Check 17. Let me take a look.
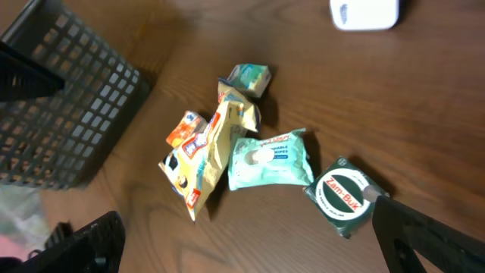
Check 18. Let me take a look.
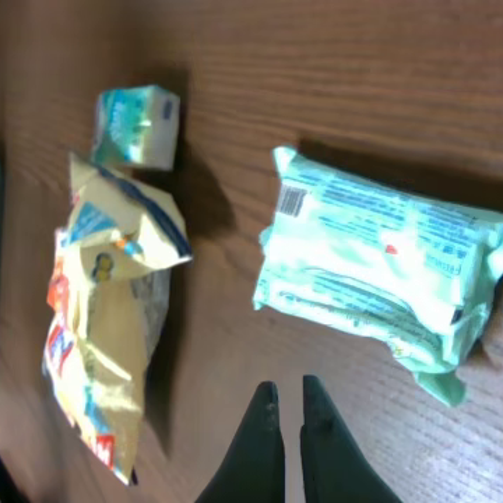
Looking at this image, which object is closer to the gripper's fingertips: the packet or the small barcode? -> The packet
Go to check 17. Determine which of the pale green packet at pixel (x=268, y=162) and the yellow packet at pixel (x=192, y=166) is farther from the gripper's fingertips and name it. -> The yellow packet
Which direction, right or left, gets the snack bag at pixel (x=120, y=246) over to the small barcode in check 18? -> Right
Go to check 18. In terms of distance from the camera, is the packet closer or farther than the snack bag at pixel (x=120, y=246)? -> Closer
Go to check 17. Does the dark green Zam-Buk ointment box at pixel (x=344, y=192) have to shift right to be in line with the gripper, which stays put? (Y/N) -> N
